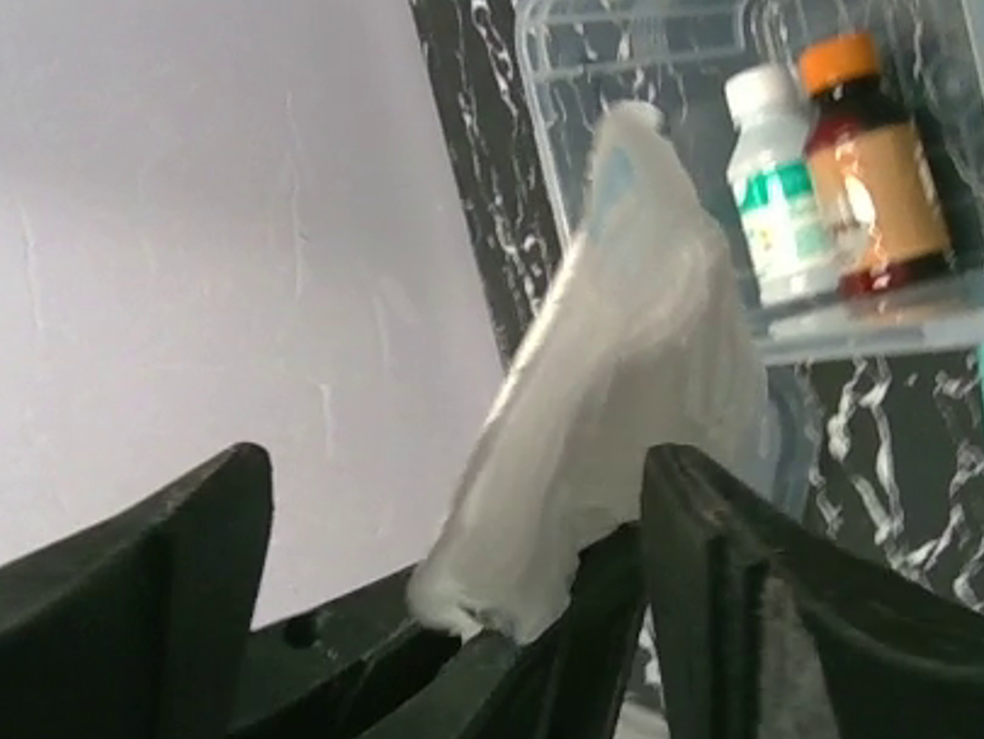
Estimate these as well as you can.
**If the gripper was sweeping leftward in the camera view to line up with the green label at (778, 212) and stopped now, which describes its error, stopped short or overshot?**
overshot

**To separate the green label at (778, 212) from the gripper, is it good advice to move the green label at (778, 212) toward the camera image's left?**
no

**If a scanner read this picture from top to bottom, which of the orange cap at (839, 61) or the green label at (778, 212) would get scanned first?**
the orange cap

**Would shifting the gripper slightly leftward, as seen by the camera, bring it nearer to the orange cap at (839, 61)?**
no

